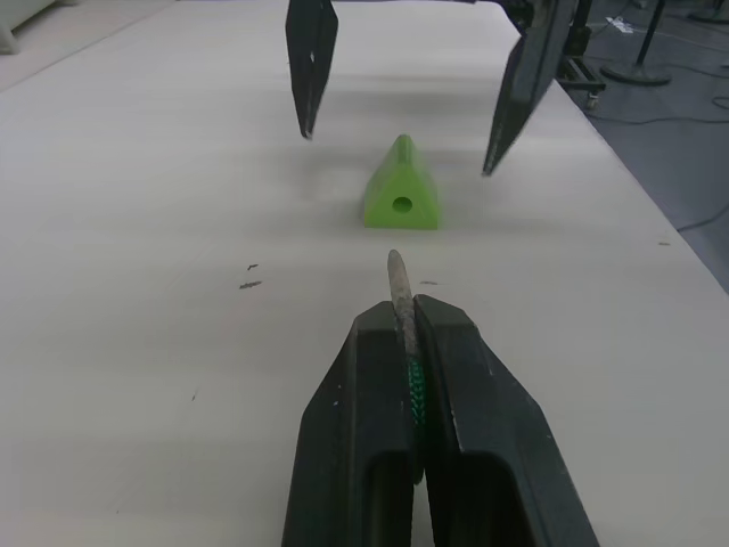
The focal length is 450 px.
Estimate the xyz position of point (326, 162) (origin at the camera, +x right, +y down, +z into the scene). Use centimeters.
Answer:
(-1.9, -5.4, 22.5)

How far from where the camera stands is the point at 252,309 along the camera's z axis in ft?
0.483

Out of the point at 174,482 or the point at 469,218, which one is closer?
the point at 174,482

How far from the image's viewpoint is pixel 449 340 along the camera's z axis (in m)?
0.074

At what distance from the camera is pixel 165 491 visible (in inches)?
4.06

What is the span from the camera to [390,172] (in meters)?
0.173

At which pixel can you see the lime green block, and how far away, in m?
(400, 195), 0.173 m

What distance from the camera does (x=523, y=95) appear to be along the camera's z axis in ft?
0.525

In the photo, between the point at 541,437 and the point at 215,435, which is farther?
the point at 215,435

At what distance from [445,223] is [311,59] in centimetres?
8.3

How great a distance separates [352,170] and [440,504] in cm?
17.5

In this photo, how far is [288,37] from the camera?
0.174 metres

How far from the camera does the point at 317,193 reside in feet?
0.663

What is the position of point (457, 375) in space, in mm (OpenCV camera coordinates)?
(14, 15, 67)

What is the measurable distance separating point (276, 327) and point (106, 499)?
0.200ft

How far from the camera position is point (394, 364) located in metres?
0.070

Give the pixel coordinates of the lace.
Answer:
[415, 386]

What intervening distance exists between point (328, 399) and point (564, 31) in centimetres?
15.5
